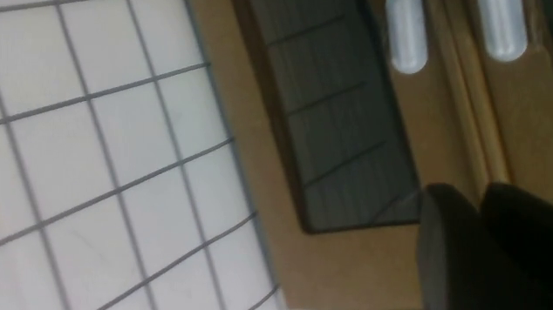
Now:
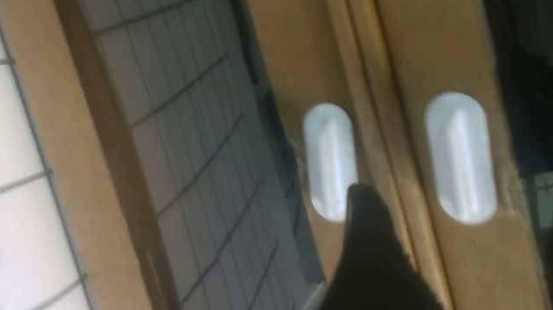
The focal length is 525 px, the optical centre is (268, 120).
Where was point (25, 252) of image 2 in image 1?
[194, 114]
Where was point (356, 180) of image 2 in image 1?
[424, 39]
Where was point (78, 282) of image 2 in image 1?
[229, 142]
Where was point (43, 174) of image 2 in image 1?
[203, 65]
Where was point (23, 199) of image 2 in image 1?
[192, 79]
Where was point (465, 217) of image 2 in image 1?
[504, 56]
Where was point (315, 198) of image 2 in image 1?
[394, 58]
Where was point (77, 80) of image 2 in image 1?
out of view
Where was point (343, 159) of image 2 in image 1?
[414, 23]
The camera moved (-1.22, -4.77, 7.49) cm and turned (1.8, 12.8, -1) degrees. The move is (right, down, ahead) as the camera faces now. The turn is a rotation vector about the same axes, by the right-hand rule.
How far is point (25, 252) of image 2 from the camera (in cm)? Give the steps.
In image 1: (194, 114)
Lens distortion: small
Corrected for the turn = (194, 114) rotated by (-1.8, -12.8, 1) degrees = (68, 128)
Parallax in y = 128 - 252 = -124 px
Pixels from centre = 128 - 120 = 8 px
Depth = (focal length · move down - pixels from centre · move ahead) / parallax = (525 · (-4.77) - 8 · 7.49) / (-124) = (-2504.25 - 59.92) / (-124) = -2564.17 / (-124) = 20.7 cm
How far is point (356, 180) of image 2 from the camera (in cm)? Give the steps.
In image 1: (424, 39)
Lens distortion: small
Corrected for the turn = (424, 39) rotated by (-1.8, -12.8, 1) degrees = (303, 60)
Parallax in y = 60 - 180 = -120 px
Pixels from centre = 60 - 120 = -60 px
Depth = (focal length · move down - pixels from centre · move ahead) / parallax = (525 · (-4.77) - (-60) · 7.49) / (-120) = (-2504.25 - (-449.4)) / (-120) = -2054.85 / (-120) = 17.1 cm
